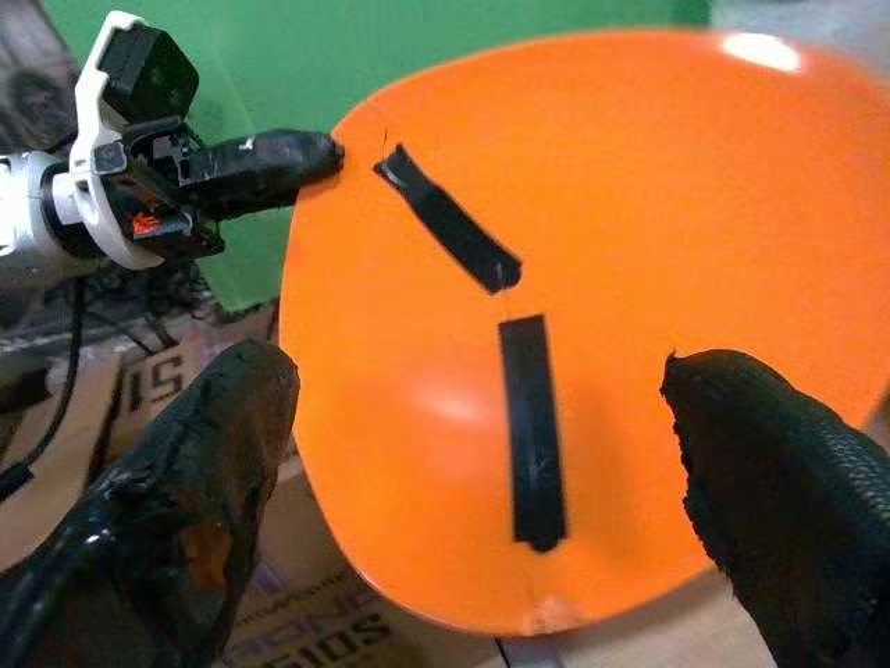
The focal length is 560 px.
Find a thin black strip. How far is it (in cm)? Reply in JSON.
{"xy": [490, 263], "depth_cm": 24.0}
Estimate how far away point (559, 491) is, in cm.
18.1
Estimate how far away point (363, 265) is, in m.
0.259
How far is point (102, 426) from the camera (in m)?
0.682
